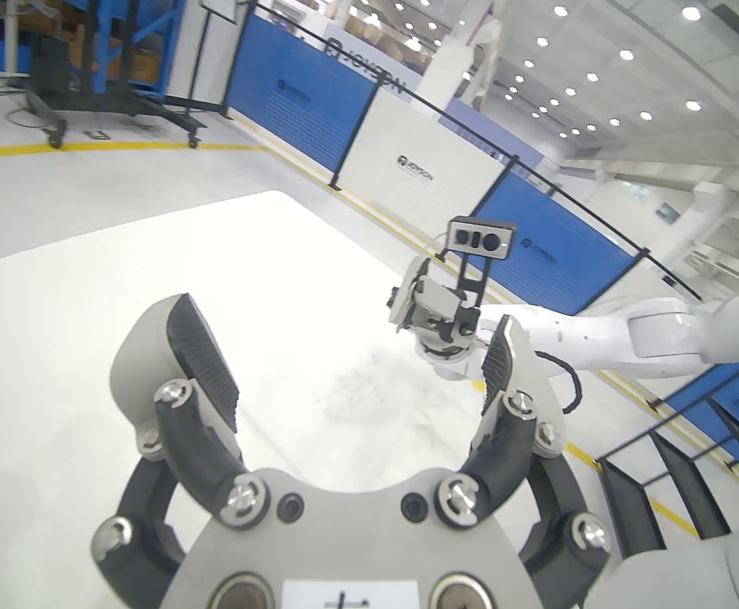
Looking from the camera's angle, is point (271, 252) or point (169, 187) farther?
point (169, 187)

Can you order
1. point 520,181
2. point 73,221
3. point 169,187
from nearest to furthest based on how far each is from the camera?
point 73,221, point 169,187, point 520,181

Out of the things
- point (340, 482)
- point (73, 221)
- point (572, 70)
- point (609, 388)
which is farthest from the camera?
point (572, 70)

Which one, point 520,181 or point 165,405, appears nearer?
point 165,405

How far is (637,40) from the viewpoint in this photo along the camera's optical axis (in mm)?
3101

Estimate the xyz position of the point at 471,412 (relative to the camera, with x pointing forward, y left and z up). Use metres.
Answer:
(0.504, -0.175, -0.185)

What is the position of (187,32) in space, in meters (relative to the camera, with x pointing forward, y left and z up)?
(2.248, 1.532, 2.301)

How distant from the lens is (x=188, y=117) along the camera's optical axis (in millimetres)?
2321

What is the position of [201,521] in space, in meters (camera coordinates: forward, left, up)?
(0.212, 0.129, -0.167)

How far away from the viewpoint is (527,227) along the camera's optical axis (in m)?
2.82

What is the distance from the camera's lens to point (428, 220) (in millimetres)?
3078

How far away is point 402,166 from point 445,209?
0.61m

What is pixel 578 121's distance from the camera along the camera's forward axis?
535.3 cm

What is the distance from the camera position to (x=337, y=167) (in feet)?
10.12

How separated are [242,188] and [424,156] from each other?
1.72 m

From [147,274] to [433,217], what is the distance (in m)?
3.00

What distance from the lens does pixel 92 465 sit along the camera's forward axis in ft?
0.65

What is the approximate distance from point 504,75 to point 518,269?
15.360ft

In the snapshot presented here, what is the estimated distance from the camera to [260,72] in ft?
9.37

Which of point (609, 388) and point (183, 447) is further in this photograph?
point (609, 388)

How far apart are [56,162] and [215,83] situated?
86.57 inches

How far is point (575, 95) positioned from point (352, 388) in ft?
22.33

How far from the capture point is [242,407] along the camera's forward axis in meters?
0.29
